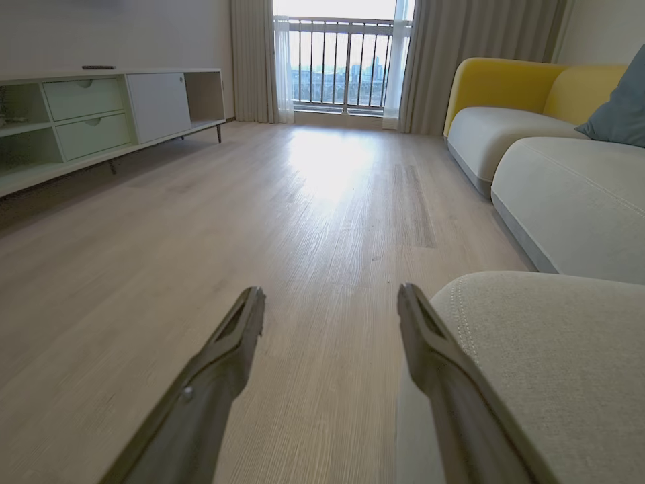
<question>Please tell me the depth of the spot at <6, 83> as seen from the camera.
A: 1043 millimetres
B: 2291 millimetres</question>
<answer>A</answer>
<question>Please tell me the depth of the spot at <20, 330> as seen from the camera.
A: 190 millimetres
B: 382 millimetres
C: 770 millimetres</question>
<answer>C</answer>
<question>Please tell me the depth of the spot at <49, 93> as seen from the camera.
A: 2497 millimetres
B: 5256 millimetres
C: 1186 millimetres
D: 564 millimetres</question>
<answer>C</answer>
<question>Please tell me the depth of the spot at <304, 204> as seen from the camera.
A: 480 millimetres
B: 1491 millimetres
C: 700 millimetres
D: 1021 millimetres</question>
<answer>B</answer>
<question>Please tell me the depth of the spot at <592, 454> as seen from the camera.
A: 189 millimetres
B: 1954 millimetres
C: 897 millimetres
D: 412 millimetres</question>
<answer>A</answer>
